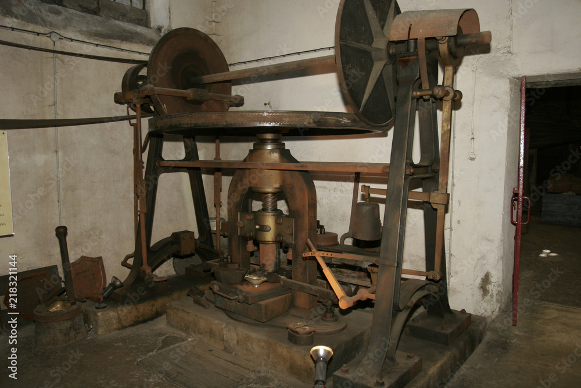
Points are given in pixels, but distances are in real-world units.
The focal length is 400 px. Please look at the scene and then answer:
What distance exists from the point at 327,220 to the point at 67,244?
2.13 m

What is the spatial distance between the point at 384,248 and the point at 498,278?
1.32 m

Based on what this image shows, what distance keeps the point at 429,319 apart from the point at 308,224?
0.98m

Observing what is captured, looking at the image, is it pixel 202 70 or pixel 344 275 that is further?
pixel 202 70

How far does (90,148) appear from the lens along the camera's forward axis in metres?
3.32

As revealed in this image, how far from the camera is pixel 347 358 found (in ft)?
7.58

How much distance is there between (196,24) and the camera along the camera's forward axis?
4113 millimetres

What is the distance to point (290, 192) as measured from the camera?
258 centimetres

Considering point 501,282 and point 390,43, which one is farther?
point 501,282

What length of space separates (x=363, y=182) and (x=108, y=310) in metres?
2.19

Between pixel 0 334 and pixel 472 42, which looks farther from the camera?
pixel 0 334

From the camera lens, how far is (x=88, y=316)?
2930mm

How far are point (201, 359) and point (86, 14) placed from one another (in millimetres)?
2829

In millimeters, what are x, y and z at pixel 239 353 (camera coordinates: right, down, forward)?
(-315, 991, 2508)

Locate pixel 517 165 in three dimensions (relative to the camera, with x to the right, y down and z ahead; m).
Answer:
(1.69, -0.21, 3.01)

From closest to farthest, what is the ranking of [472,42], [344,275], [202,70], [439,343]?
[472,42] → [439,343] → [344,275] → [202,70]

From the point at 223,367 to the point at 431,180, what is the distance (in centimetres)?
165

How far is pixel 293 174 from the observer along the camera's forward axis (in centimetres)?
258

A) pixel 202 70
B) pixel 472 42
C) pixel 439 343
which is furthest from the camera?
pixel 202 70

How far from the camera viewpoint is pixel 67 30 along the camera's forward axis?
313 centimetres

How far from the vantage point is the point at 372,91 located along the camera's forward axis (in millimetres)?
2199

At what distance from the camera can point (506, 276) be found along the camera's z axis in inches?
115

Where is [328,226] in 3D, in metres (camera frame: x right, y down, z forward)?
(0.34, 0.29, 3.61)
